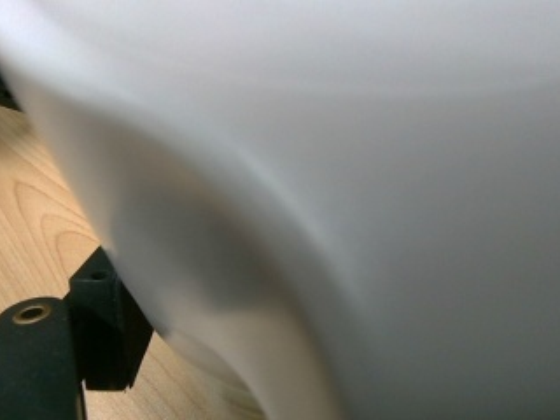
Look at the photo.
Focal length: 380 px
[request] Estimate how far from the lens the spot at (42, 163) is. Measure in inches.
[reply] ~7.0 in
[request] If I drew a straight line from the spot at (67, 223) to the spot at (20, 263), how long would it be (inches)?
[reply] ~0.9 in
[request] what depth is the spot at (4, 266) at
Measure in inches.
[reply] ~5.7 in
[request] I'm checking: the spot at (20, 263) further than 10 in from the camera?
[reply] No
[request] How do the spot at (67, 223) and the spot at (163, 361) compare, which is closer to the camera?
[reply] The spot at (163, 361)
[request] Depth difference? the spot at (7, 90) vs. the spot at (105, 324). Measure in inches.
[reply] ~4.0 in
